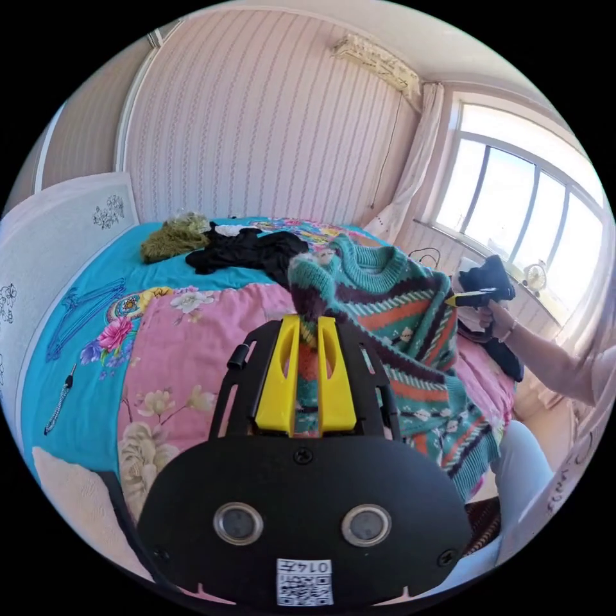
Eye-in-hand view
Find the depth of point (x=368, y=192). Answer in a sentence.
The camera is separated from point (x=368, y=192) by 164.3 centimeters.
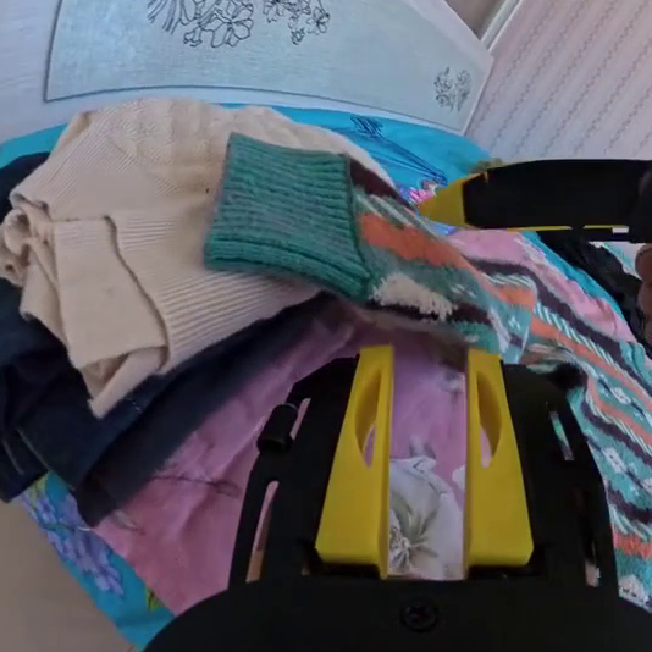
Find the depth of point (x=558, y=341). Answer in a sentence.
The camera is separated from point (x=558, y=341) by 36.2 centimeters.
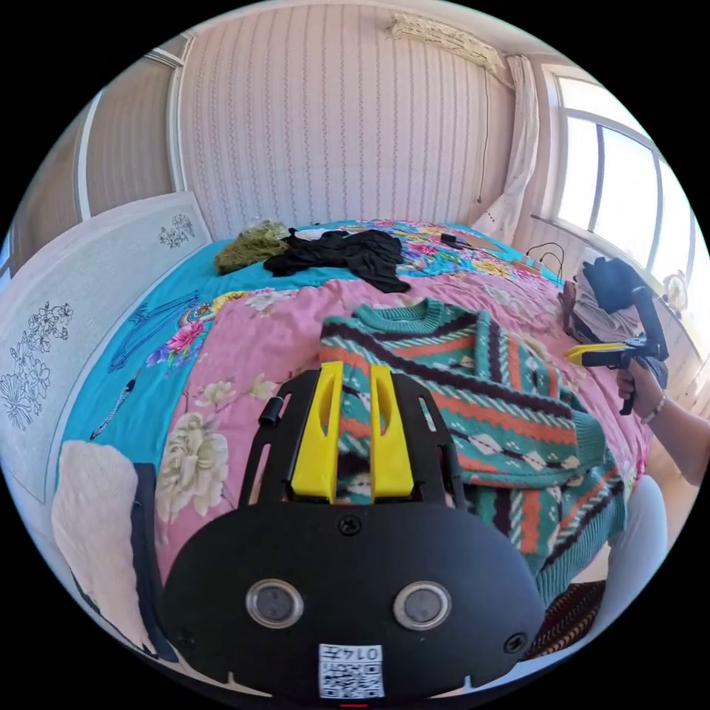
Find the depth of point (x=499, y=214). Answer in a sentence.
The camera is separated from point (x=499, y=214) by 131.2 centimeters.
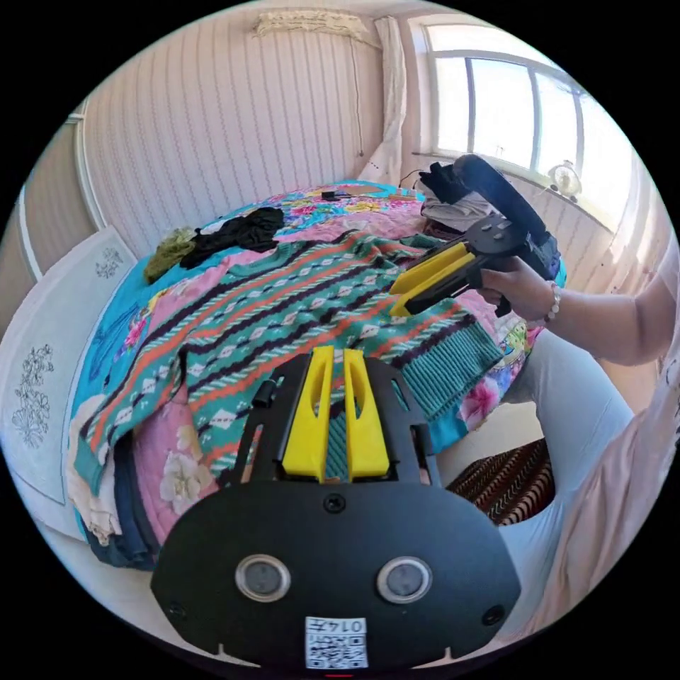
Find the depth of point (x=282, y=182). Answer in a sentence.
The camera is separated from point (x=282, y=182) by 135.8 centimeters.
